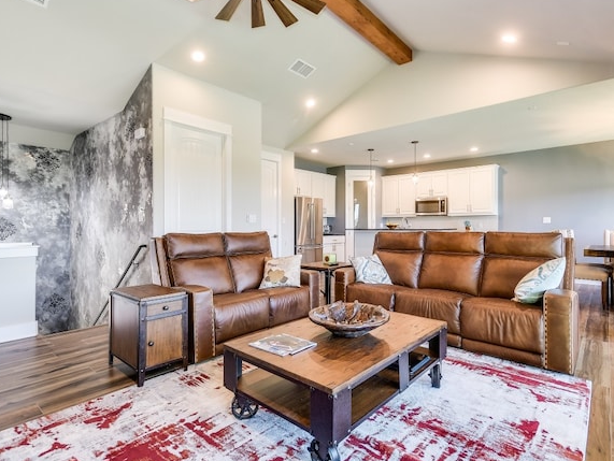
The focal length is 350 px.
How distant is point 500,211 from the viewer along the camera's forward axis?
6.99 meters

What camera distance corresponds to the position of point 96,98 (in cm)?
418

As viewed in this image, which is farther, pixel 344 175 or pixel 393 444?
pixel 344 175

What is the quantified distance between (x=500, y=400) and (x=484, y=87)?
356 cm

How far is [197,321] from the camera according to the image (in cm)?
270

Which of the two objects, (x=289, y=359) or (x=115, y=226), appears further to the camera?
(x=115, y=226)

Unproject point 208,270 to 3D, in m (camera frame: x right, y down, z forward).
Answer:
(-0.95, 0.38, 3.34)

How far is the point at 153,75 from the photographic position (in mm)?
3839

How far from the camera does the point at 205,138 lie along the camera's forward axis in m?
4.43

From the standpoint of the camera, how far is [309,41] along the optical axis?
13.7 ft

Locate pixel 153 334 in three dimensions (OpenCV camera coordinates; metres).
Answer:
(-1.09, 0.74, 2.48)

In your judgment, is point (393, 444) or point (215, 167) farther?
point (215, 167)

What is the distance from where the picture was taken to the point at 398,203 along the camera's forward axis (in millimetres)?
8023

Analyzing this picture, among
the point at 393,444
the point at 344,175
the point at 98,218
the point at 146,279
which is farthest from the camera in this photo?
the point at 344,175

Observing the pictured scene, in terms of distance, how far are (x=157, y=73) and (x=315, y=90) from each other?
7.28 ft

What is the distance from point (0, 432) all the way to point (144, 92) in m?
3.41

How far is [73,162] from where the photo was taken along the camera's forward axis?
574 centimetres

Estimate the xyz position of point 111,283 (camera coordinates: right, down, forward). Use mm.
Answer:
(-2570, 690, 4595)

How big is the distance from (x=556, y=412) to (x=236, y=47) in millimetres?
4346

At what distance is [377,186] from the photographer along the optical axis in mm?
8240

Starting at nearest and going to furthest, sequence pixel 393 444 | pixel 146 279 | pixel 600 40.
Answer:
pixel 393 444
pixel 600 40
pixel 146 279

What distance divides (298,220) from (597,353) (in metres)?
4.84

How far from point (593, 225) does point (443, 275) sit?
4.44 metres
